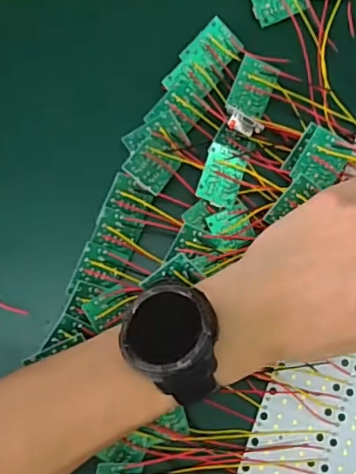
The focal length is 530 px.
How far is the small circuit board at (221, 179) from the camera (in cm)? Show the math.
Edge pixels: (230, 148), (212, 205)
Actual size ≈ 3.7 cm
Size in the image = sqrt((230 - 212)^2 + (205 - 148)^2) = 60 px
Distance = focal length * actual size / size in the image = 530 * 3.7 / 60 = 32.7 cm
